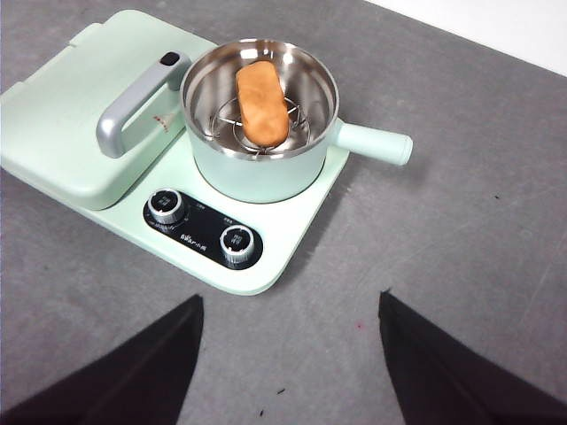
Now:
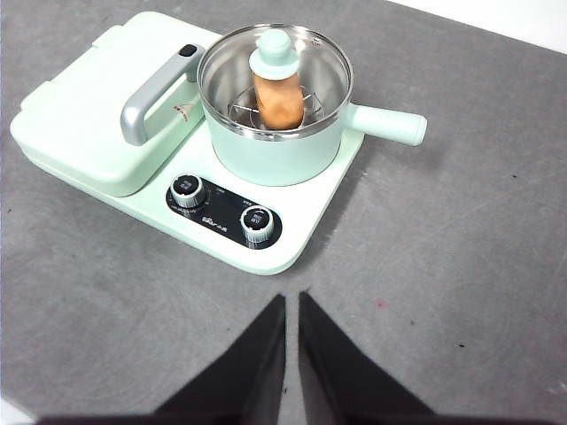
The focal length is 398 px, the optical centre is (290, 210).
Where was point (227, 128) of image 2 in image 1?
[208, 145]
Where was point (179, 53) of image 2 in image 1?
[160, 61]
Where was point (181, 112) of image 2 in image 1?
[161, 122]
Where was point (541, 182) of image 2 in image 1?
[523, 204]
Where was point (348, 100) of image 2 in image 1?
[334, 120]
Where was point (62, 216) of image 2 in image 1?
[34, 224]
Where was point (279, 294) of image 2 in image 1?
[258, 313]
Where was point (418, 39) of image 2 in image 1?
[408, 49]
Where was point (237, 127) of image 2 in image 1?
[219, 146]
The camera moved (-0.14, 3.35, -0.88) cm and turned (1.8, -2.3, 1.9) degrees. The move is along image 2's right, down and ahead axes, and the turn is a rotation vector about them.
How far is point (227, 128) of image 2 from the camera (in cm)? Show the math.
Same point in image 1: (208, 145)
Lens distortion: small
Corrected for the turn = (208, 145) rotated by (-1.8, 2.3, -1.9) degrees = (223, 161)
Disparity in y = 161 − 128 = 33 px
Pixels from centre = 161 − 210 = -49 px
Depth = (focal length × move down − pixels from centre × move ahead) / disparity = (398 × 3.35 − (-49) × (-0.88)) / 33 = (1333.3 − 43.12) / 33 = 1290.18 / 33 = 39.1 cm
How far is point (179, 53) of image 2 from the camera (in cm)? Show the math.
Same point in image 1: (160, 61)
Lens distortion: small
Corrected for the turn = (160, 61) rotated by (-1.8, 2.3, -1.9) degrees = (174, 81)
Disparity in y = 81 − 53 = 28 px
Pixels from centre = 81 − 210 = -129 px
Depth = (focal length × move down − pixels from centre × move ahead) / disparity = (398 × 3.35 − (-129) × (-0.88)) / 28 = (1333.3 − 113.52) / 28 = 1219.78 / 28 = 43.6 cm
